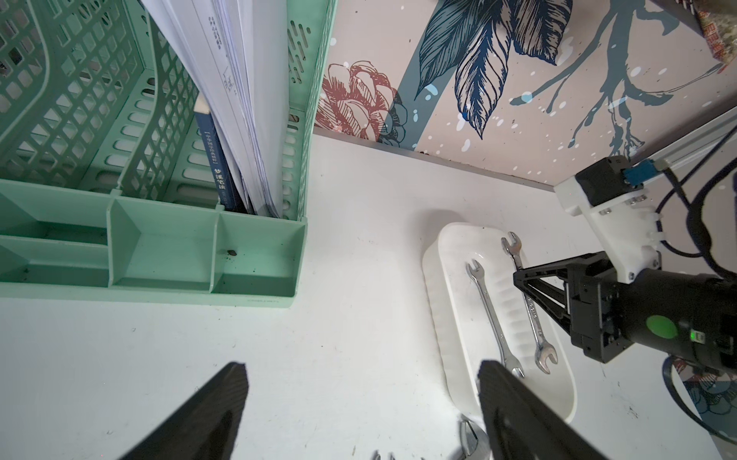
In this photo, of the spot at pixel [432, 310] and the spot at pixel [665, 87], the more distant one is the spot at pixel [665, 87].
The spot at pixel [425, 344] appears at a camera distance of 35.4cm.
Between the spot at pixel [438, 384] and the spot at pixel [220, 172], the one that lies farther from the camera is the spot at pixel [438, 384].
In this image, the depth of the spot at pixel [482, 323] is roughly 39.8cm.
